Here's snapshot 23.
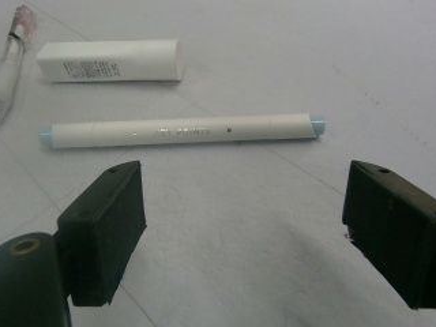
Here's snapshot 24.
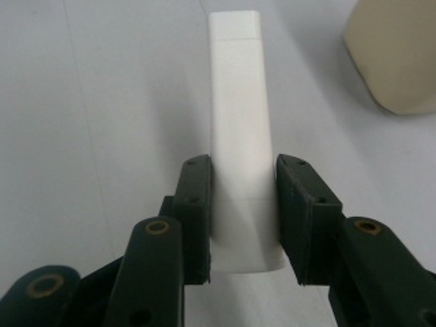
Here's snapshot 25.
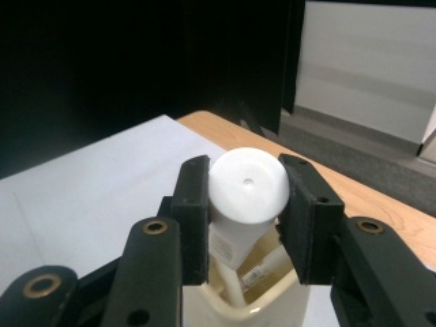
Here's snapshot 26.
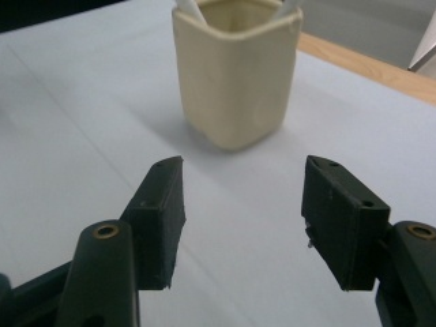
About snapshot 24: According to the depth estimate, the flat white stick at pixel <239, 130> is 0.086 m from the camera.
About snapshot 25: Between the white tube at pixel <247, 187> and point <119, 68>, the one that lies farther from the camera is point <119, 68>.
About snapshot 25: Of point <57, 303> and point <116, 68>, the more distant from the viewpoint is point <116, 68>.
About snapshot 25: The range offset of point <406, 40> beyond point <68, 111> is 0.483 m.
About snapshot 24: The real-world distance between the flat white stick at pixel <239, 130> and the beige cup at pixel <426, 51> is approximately 0.119 m.
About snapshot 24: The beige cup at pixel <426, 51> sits 0.142 m from the camera.
